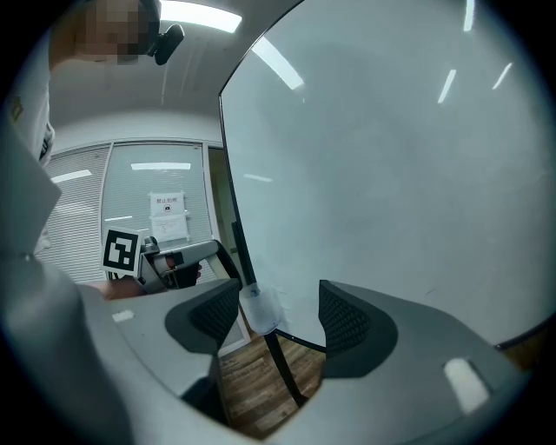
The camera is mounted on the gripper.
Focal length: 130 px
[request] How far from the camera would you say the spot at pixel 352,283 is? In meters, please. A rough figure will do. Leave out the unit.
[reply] 0.16
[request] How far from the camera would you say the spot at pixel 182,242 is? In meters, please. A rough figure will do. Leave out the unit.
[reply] 1.04
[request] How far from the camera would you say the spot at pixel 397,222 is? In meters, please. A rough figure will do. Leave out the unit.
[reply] 0.12
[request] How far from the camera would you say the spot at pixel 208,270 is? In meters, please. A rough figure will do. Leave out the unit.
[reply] 1.13
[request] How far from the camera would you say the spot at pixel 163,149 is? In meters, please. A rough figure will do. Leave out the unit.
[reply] 1.06
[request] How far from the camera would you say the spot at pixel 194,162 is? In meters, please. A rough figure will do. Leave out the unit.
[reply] 1.26
